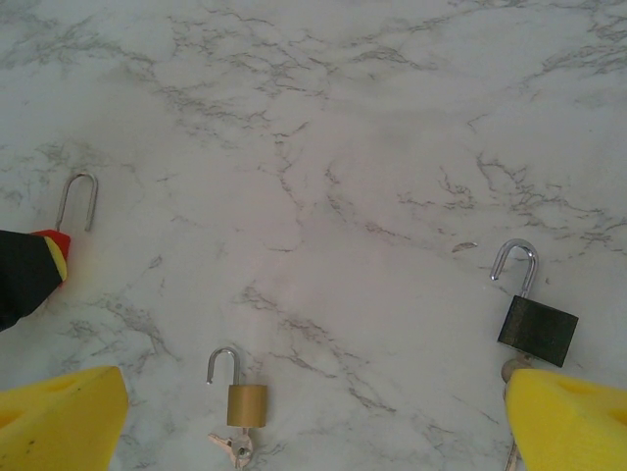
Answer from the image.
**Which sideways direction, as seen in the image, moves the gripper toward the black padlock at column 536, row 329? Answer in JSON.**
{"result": "right"}

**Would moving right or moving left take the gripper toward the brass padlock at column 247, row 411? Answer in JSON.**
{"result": "left"}

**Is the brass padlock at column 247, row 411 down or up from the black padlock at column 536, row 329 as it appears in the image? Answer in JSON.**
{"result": "down"}

